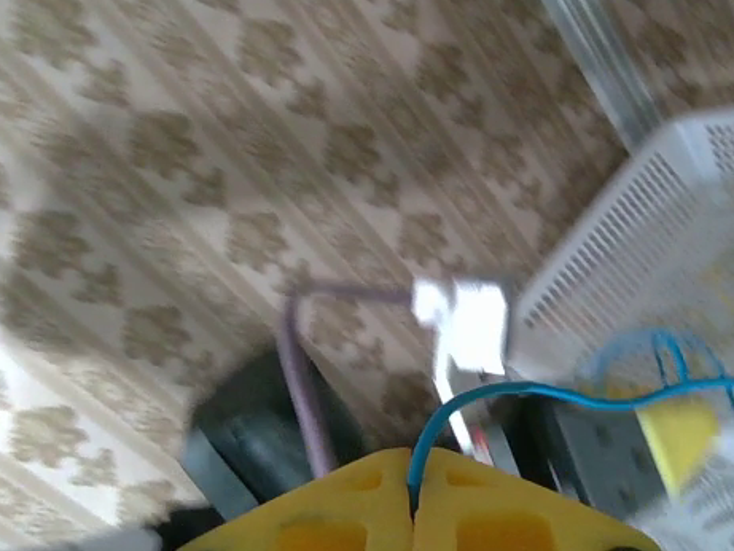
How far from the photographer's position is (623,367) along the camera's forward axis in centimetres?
59.3

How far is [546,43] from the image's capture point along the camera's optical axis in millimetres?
733

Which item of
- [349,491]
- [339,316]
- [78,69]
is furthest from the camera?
[339,316]

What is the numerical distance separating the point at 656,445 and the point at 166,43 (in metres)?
0.548

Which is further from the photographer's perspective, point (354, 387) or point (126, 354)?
point (354, 387)

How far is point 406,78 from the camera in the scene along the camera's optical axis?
2.244ft

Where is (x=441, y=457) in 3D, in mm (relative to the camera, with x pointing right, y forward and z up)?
(11, 87, -25)

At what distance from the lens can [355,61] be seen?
660mm

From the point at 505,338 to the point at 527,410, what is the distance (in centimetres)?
3.3

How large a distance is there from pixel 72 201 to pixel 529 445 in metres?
0.502

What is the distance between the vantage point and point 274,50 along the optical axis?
62.9cm

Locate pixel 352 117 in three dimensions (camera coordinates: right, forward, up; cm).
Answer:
(-1.5, 67.4, 17.3)

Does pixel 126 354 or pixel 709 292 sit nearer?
pixel 709 292

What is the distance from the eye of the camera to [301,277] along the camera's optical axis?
69.5cm

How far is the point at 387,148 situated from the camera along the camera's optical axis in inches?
27.40

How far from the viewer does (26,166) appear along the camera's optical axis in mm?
579

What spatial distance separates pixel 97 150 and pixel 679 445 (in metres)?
0.549

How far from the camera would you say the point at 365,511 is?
0.075m

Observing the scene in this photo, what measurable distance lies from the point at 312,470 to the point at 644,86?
693 mm

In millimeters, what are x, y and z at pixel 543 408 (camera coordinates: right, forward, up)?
(76, 265, -57)

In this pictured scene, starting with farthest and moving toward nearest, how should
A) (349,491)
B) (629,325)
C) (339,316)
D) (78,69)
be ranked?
(339,316) → (629,325) → (78,69) → (349,491)

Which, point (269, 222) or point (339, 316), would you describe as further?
point (339, 316)

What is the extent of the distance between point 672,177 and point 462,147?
0.237m
